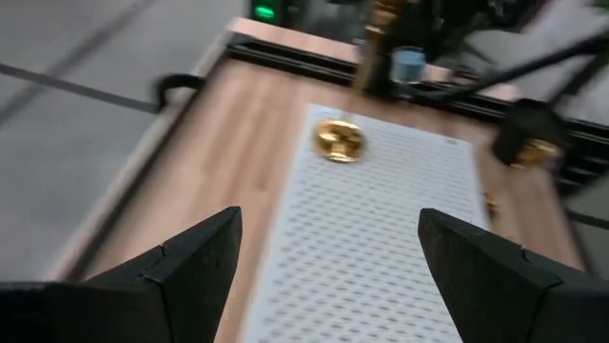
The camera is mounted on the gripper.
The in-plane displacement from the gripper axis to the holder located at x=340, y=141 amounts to 0.029 metres right and 0.036 metres down.
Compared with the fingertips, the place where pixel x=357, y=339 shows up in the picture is lower.
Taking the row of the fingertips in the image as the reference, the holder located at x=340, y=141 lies above it.
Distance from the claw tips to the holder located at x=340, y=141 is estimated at 0.276 metres.
